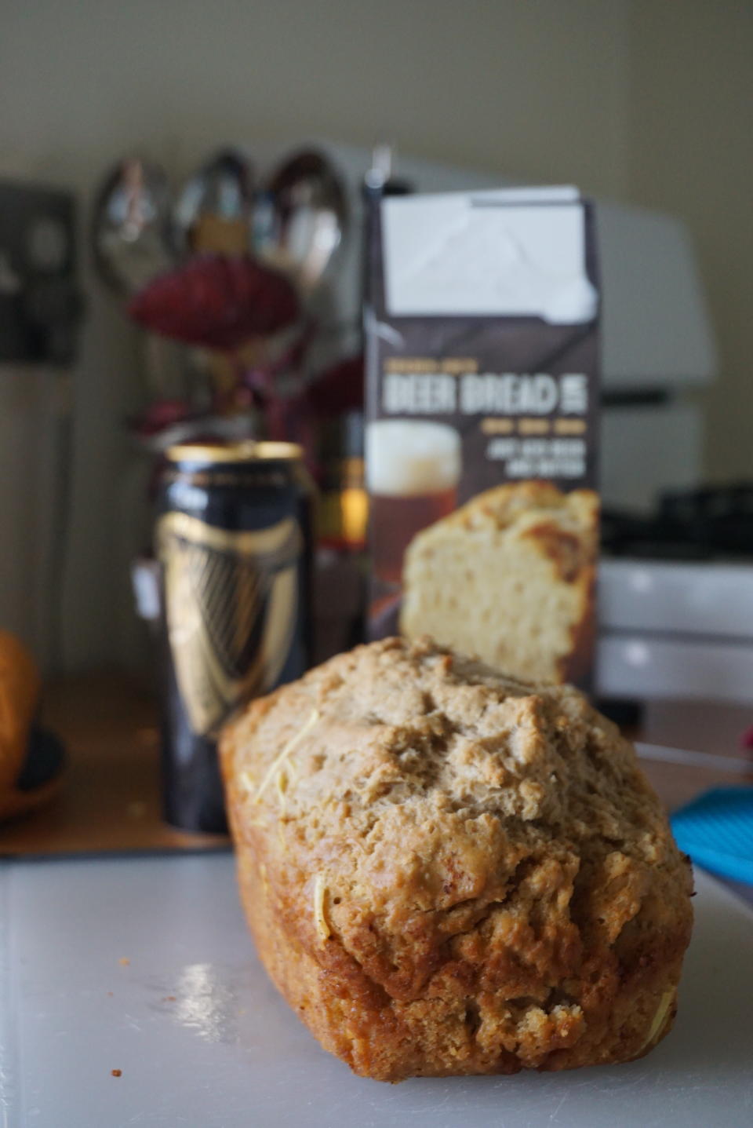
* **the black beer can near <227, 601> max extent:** 153 millimetres.
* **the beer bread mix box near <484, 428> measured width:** 95 millimetres.
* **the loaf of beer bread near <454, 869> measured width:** 127 millimetres.
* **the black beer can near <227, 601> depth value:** 686 millimetres.
